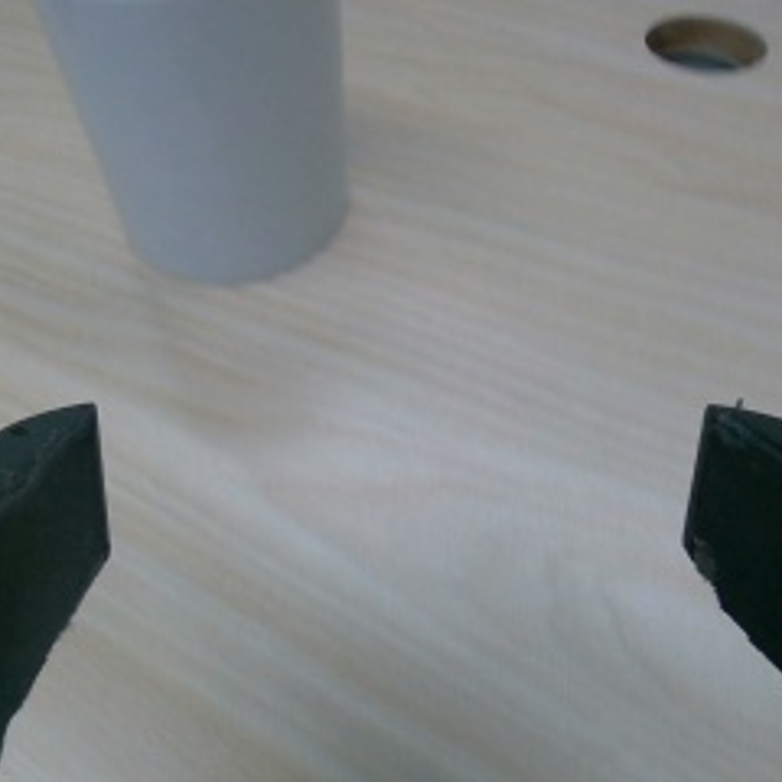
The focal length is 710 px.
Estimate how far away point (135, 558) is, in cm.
18.0
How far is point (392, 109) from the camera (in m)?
0.293
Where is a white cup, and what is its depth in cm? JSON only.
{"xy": [203, 76], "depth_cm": 17.8}
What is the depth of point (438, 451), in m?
0.194
